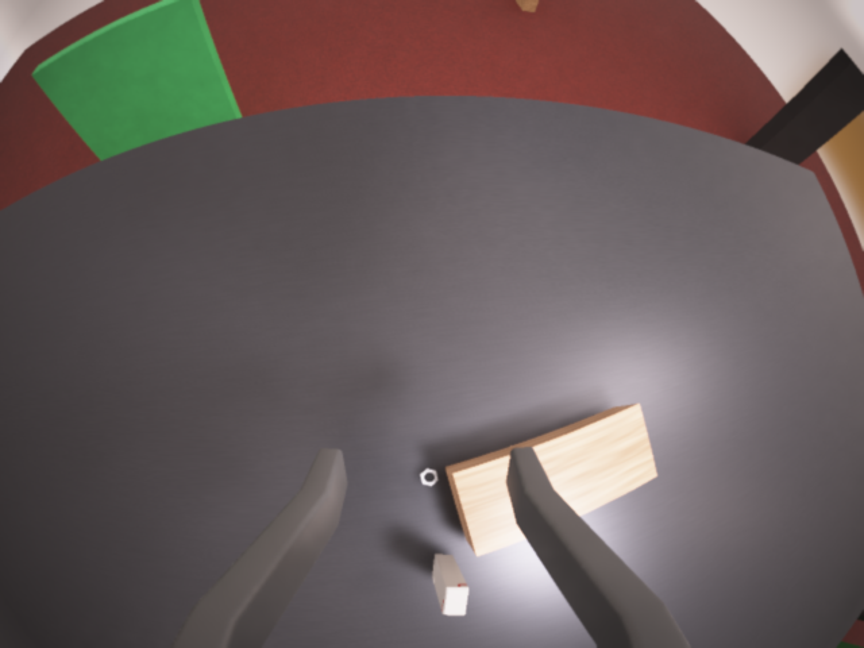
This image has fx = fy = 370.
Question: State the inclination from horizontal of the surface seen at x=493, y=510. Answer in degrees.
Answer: approximately 0°

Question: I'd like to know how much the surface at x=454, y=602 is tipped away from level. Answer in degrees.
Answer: approximately 0°

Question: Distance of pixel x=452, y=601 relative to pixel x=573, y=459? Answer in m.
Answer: approximately 0.106 metres

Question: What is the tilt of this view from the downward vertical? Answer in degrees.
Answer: approximately 16°

